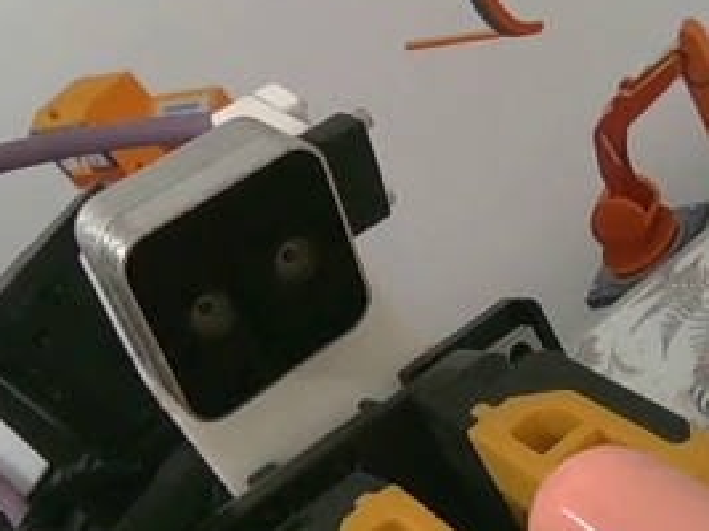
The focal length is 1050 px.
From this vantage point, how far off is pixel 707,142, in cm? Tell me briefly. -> Around 81 centimeters.
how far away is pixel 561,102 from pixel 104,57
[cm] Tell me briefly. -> Looks like 33 centimeters.
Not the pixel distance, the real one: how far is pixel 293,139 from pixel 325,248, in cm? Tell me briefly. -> Approximately 2 centimeters.
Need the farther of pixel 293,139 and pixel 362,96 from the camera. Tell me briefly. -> Pixel 362,96.
